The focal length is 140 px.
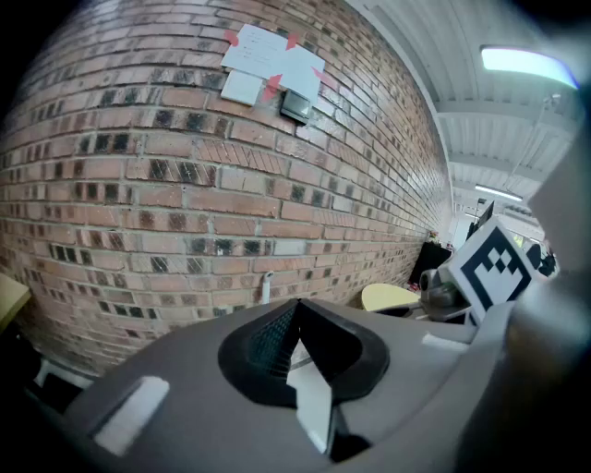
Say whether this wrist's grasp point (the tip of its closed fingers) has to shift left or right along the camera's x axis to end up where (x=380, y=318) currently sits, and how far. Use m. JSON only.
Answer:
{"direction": "right", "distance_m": 0.043}

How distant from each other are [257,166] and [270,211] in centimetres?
12.6

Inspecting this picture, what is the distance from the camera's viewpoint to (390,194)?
2.314ft

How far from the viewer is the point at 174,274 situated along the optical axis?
0.999ft

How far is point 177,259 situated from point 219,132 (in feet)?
1.10

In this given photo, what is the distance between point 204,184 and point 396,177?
95.3 cm

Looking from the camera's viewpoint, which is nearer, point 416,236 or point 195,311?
point 195,311

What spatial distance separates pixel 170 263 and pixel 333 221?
55.1cm

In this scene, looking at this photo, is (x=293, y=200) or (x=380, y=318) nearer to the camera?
(x=380, y=318)

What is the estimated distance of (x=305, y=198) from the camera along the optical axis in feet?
1.43

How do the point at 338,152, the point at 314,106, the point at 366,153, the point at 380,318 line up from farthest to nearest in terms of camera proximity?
the point at 366,153 → the point at 338,152 → the point at 314,106 → the point at 380,318

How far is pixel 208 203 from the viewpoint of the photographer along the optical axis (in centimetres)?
30.5

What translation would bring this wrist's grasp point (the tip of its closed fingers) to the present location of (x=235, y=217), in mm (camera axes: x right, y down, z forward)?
(-167, -99, 241)

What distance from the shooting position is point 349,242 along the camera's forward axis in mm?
621

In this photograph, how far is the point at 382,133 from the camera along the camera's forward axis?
0.54 m

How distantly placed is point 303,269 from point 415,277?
2.17 meters

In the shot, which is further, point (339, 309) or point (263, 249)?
point (263, 249)

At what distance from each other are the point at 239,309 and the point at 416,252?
6.955ft

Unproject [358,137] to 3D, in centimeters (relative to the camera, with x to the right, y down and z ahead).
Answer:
(25.4, -39.7, 47.0)

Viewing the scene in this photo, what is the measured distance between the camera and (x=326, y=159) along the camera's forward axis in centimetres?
42.9

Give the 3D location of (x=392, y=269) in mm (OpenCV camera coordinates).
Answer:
(881, 315, 1101)

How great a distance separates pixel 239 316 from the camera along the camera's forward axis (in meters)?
0.08

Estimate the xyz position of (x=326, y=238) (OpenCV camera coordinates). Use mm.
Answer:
(119, 16, 536)

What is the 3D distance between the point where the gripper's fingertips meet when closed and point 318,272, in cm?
48.5

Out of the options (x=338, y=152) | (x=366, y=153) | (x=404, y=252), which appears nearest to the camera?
(x=338, y=152)

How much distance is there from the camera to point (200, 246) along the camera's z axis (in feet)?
1.06

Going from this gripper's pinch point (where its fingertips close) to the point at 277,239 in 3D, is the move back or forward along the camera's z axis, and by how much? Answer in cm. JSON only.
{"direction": "forward", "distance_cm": 32.2}
